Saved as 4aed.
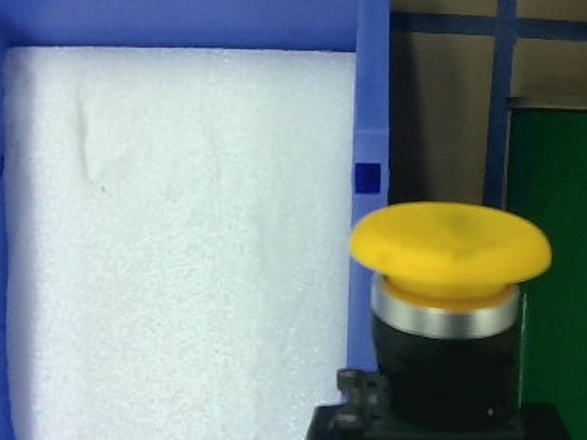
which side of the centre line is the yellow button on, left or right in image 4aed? right
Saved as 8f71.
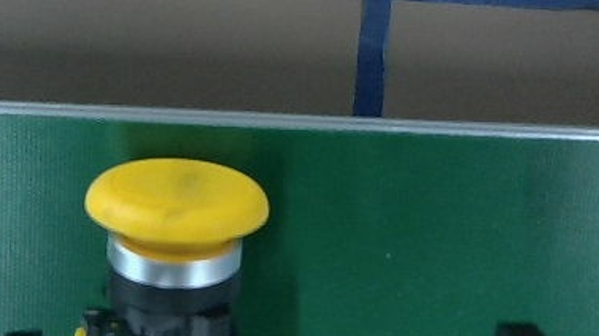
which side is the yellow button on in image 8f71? left
